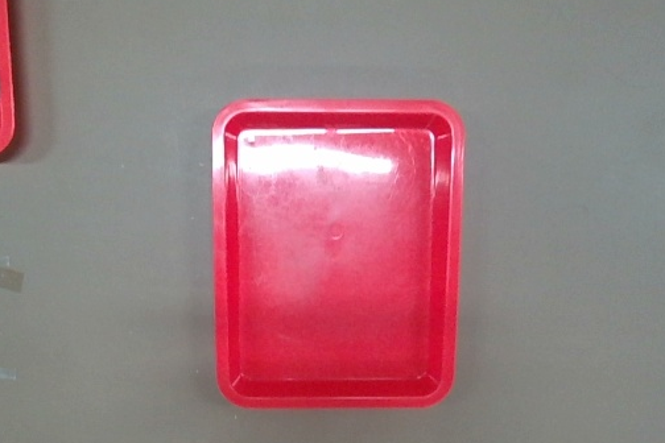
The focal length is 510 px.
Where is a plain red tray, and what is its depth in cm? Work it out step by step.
Location: (338, 194)
Endpoints: (338, 100), (338, 406)
Span in the image = 406 - 100 = 306 px
Actual span ≈ 33.0 cm
Depth = focal length * actual span / span in the image = 510 * 33.0 / 306 = 55.0 cm
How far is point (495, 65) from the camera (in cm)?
54.9
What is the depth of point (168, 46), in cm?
54.6
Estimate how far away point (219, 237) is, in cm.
54.4
